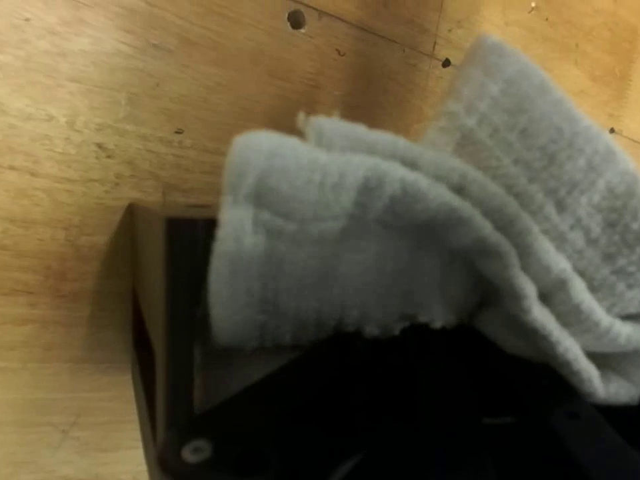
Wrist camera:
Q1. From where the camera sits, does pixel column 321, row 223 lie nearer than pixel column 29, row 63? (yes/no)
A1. Yes

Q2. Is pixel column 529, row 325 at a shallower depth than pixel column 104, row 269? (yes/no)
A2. Yes

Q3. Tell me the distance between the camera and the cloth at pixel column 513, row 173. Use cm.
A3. 10

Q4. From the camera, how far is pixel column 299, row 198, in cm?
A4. 9

